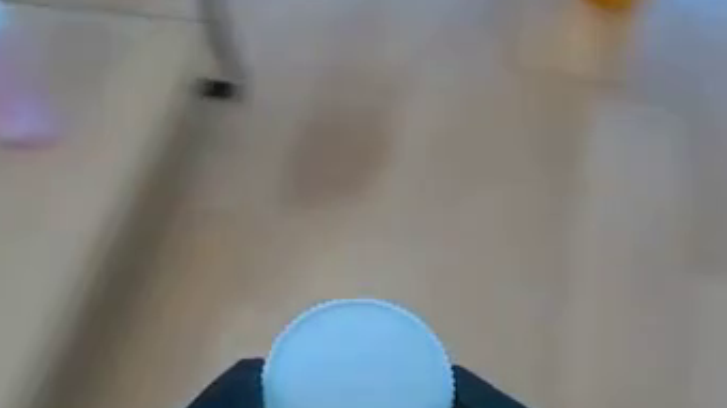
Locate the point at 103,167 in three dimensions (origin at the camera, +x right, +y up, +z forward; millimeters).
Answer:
(-110, 15, 285)

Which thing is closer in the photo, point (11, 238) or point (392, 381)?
point (392, 381)

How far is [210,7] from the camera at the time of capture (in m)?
0.422

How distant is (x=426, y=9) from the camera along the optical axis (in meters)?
0.419

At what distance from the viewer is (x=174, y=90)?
1.026 feet

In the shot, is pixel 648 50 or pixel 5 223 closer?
pixel 5 223

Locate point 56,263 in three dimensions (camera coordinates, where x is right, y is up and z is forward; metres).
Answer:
(-0.119, -0.023, 0.256)

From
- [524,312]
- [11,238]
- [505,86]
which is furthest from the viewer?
[505,86]

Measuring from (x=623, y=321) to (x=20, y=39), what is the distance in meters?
0.309

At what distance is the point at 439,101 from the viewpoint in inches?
14.63

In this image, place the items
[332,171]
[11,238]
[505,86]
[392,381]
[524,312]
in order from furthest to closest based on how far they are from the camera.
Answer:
1. [505,86]
2. [332,171]
3. [524,312]
4. [11,238]
5. [392,381]

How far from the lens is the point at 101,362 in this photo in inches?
10.90

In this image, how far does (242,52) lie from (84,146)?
0.432 ft

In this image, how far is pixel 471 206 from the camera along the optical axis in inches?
12.90

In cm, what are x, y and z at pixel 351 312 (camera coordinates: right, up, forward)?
(-0.2, -1.6, 9.8)

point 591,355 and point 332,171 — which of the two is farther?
point 332,171

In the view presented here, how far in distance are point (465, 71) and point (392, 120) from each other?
5.3 centimetres

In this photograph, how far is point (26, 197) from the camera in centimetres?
27.6

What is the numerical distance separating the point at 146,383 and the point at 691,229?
245mm

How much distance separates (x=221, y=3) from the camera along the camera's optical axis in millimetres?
427

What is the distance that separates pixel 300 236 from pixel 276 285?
28mm

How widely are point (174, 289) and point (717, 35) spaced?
0.314 m

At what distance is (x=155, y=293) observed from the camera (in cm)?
29.9
